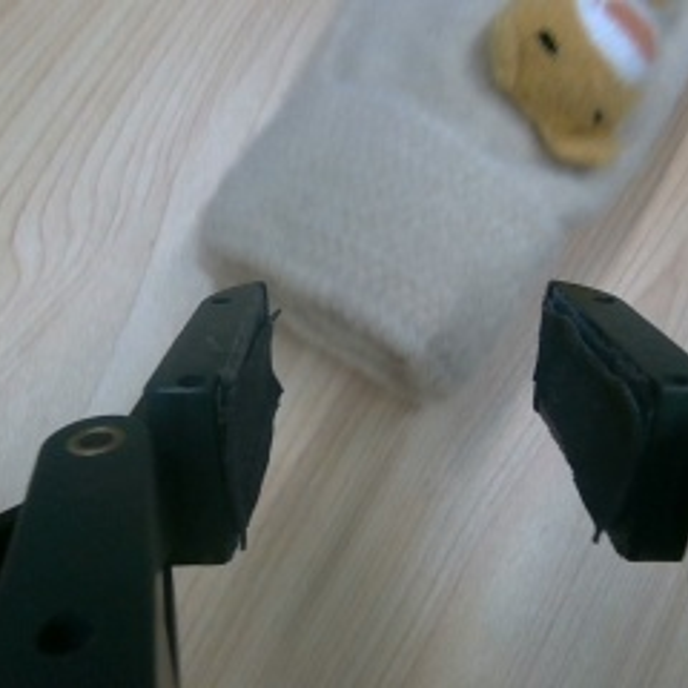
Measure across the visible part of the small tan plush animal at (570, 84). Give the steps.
Actual span ≈ 3.1 cm
Edge pixels: (497, 84), (640, 84)
Span in the image = 640 - 497 = 143 px
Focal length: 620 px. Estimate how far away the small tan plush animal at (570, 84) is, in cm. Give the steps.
Distance = focal length · actual span / span in the image = 620 · 3.1 / 143 = 13.4 cm
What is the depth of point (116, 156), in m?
0.178
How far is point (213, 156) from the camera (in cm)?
17.9
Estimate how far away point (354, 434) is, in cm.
16.1
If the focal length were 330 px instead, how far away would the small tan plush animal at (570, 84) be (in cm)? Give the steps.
Distance = focal length · actual span / span in the image = 330 · 3.1 / 143 = 7.2 cm
